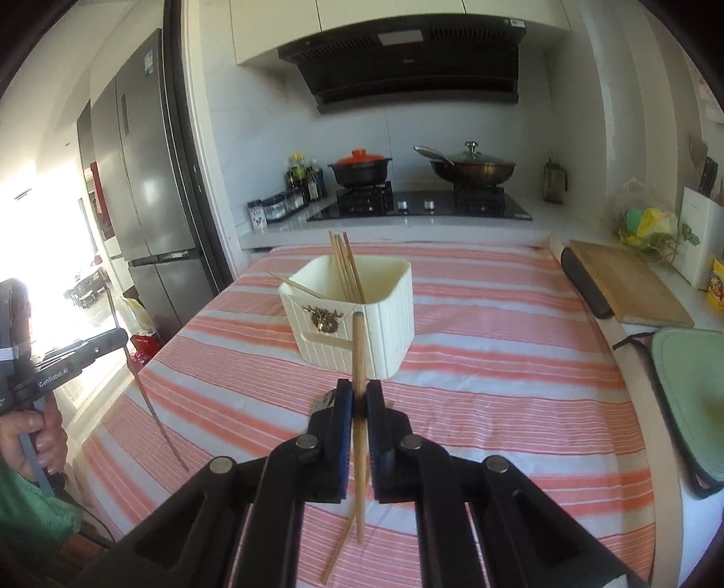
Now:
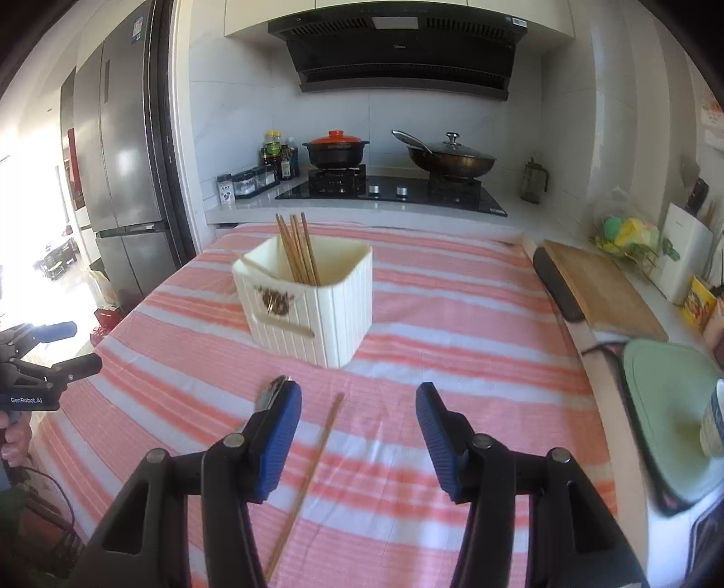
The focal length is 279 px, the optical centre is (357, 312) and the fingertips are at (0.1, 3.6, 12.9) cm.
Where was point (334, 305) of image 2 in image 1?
[381, 321]
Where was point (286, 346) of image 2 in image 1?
[335, 361]
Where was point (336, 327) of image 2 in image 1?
[384, 341]
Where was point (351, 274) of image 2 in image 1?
[394, 289]
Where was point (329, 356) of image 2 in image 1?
[378, 368]
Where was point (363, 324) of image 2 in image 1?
[407, 336]
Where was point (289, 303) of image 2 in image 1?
[338, 321]
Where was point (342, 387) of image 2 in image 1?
[392, 396]
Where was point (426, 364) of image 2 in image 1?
[468, 370]
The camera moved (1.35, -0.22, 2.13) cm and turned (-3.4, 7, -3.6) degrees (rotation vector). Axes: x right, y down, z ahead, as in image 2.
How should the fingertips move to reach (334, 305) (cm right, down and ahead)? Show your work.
Match in image 1: (381, 321)
Lens distortion: small
Corrected for the turn = (381, 321) rotated by (3.4, -7, 3.6) degrees = (347, 305)
Parallax in x = 347 - 334 = 13 px
Pixels from centre = 347 - 357 = -10 px
Depth = (focal length * move right - pixels from centre * move ahead) / parallax = (279 * 1.35 - (-10) * 2.13) / 13 = (376.65 - (-21.3)) / 13 = 397.95 / 13 = 30.6 cm
Right of the camera = (x - centre x) * depth / focal length = (334 - 357) * 30.6 / 279 = -2.5 cm
Down from the camera = (y - centre y) * depth / focal length = (305 - 312) * 30.6 / 279 = -0.8 cm
From the fingertips = (right, down, depth) - fingertips = (-2.5, -0.8, 30.6) - (0.1, 3.6, 12.9) = (-2.6, -4.4, 17.7) cm
Is that point where the fingertips would close? no
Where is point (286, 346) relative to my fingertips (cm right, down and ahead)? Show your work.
Match in image 1: (335, 361)
Lens distortion: too large to triangulate
Depth by eye ~ 36.2 cm
Right of the camera ~ -9.5 cm
Down from the camera ~ 4.5 cm
From the fingertips = (right, down, depth) - fingertips = (-9.5, 4.5, 36.2) - (0.1, 3.6, 12.9) = (-9.6, 0.9, 23.3) cm
Is that point where the fingertips would close? no
